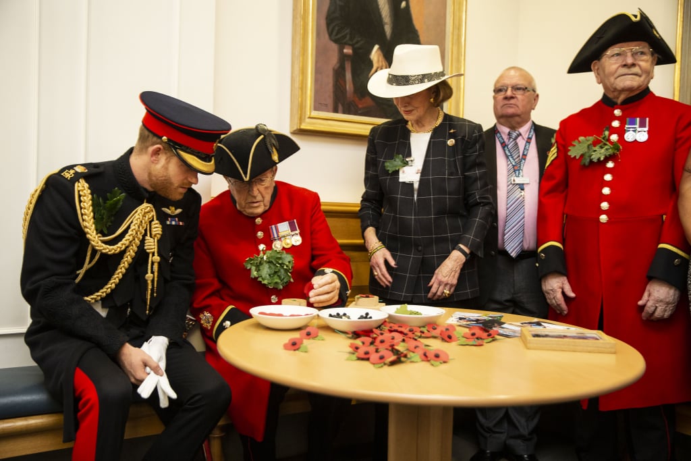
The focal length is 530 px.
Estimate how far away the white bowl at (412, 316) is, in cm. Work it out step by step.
Endpoints: (381, 308), (445, 312)
Actual size ≈ 22.0 cm
Apparent size = √((445 − 381)² + (312 − 308)²) = 64 px
Distance = focal length × actual size ÷ apparent size = 530 × 22.0 ÷ 64 = 182.2 cm
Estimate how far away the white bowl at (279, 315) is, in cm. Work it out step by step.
Endpoints: (249, 312), (318, 312)
Actual size ≈ 23.1 cm
Apparent size = 318 − 249 = 69 px
Distance = focal length × actual size ÷ apparent size = 530 × 23.1 ÷ 69 = 177.4 cm
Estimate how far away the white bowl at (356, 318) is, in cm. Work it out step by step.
Endpoints: (319, 317), (387, 317)
Actual size ≈ 21.8 cm
Apparent size = 387 − 319 = 68 px
Distance = focal length × actual size ÷ apparent size = 530 × 21.8 ÷ 68 = 169.9 cm
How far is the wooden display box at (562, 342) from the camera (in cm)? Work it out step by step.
Endpoints: (520, 337), (615, 342)
Actual size ≈ 27.9 cm
Apparent size = √((615 − 520)² + (342 − 337)²) = 95 px
Distance = focal length × actual size ÷ apparent size = 530 × 27.9 ÷ 95 = 155.7 cm
